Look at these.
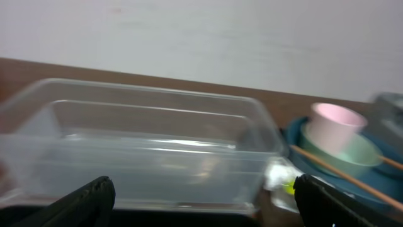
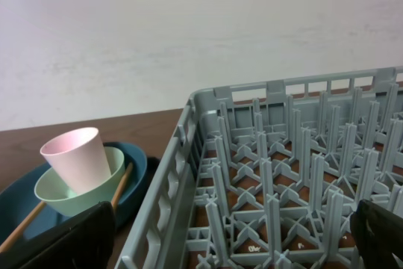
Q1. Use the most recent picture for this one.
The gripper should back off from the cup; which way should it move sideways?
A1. right

